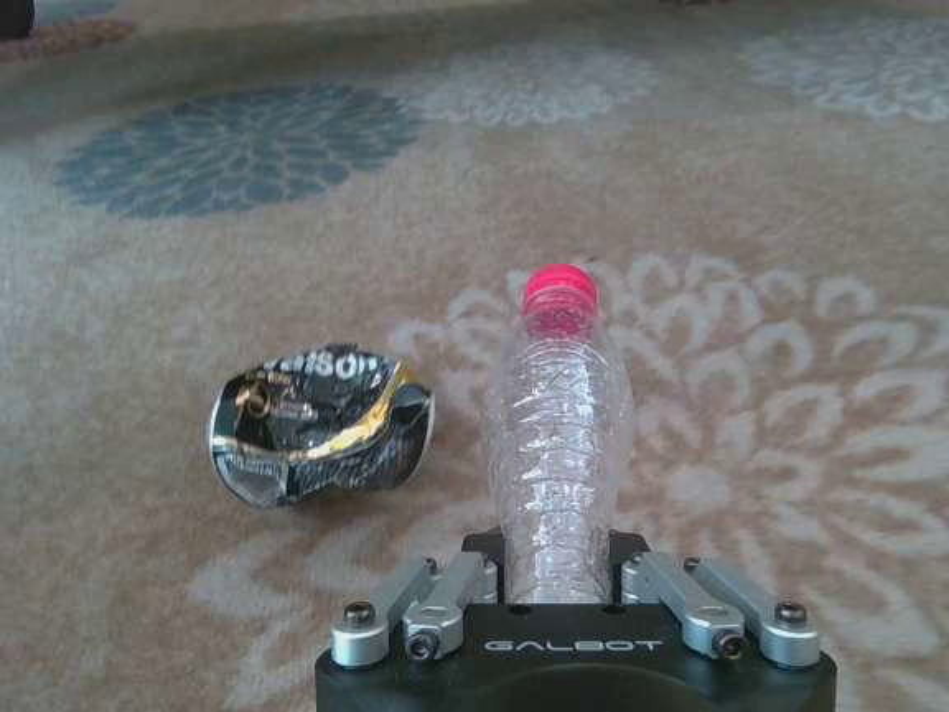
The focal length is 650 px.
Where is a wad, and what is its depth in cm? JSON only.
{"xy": [317, 426], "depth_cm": 29.8}
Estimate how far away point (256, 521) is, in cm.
30.3
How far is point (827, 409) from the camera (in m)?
0.342
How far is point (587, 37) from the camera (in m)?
0.942
